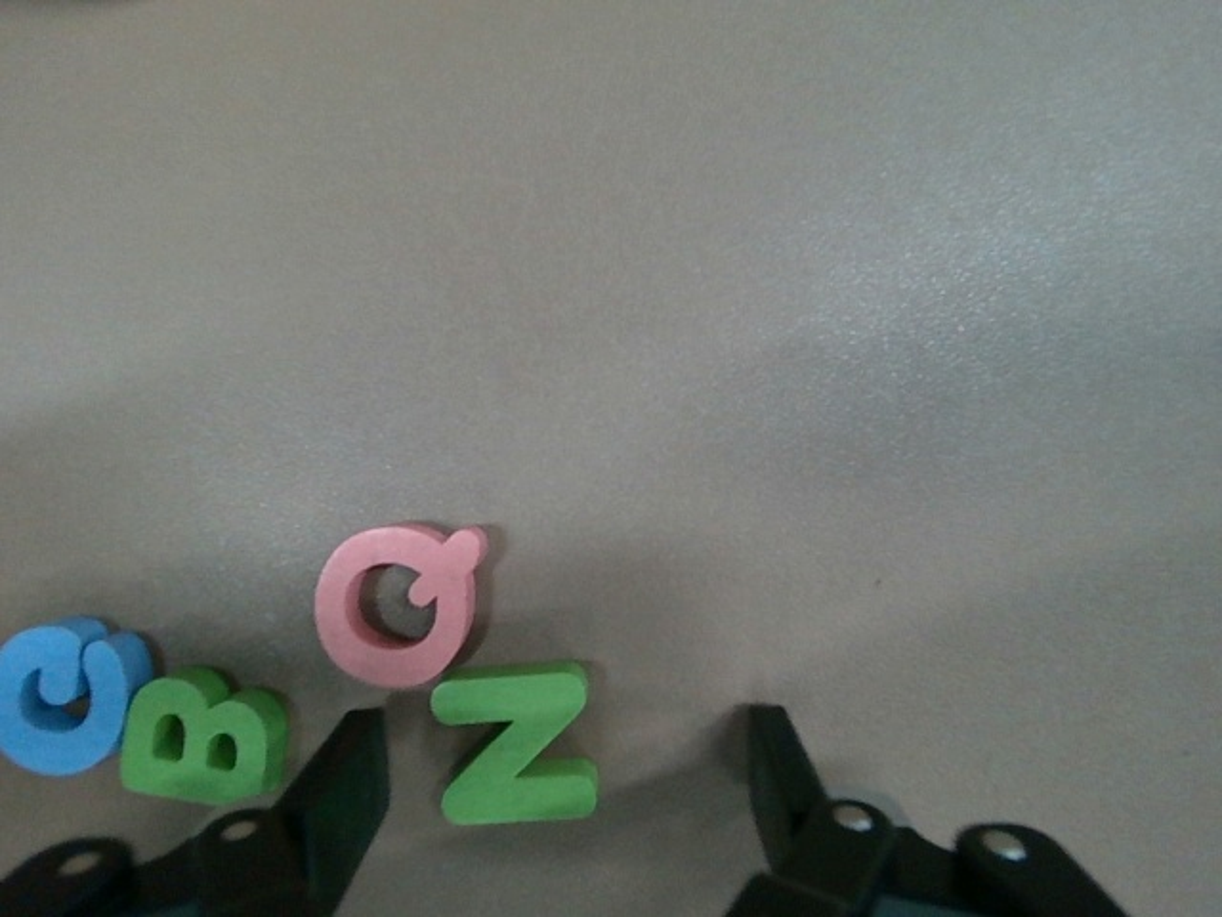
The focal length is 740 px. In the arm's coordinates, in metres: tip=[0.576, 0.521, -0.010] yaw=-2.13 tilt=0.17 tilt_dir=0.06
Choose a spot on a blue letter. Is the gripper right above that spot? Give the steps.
Blue letter: pixel (67, 694)
Spot straight below the gripper: (566, 730)
Error right in the image ≈ -0.102 m
Error up in the image ≈ 0.013 m
Image right, in the arm's axes = (cos(yaw), sin(yaw)) = (cos(-2.13), sin(-2.13)) = (-0.531, -0.848)
Image up, in the arm's axes = (-sin(yaw), cos(yaw)) = (0.848, -0.531)
Move = error right × image right + error up × image up = -0.102 × (-0.531, -0.848) + 0.013 × (0.848, -0.531) = (0.065, 0.080) m
Goal = tip + move = (0.576, 0.521) + (0.065, 0.080) = (0.641, 0.601) m
Length of the move = √(0.065² + 0.080²) = 0.103 m
Lined up (within 0.02 m)? 0.103 ≥ 0.02, so no
